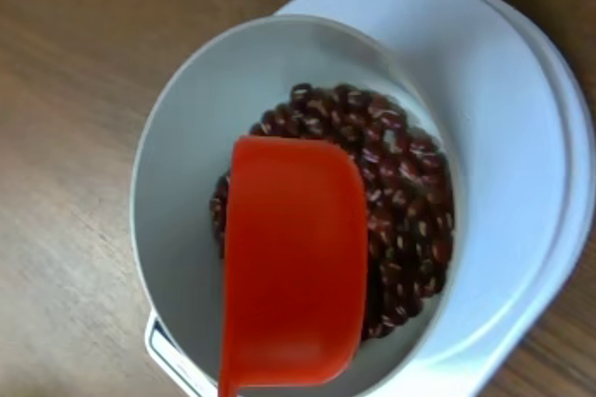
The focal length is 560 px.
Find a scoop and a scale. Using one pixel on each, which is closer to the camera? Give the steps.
Scoop: at (296, 214), depth ≈ 10.1 cm
Scale: at (488, 68), depth ≈ 17.1 cm
Compare the depths: 10.1 < 17.1
Closer to the camera: scoop
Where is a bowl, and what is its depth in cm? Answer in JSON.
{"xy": [280, 50], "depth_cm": 18.1}
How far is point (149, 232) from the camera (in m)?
0.21
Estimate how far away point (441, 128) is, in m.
0.15
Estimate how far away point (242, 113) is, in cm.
21.3
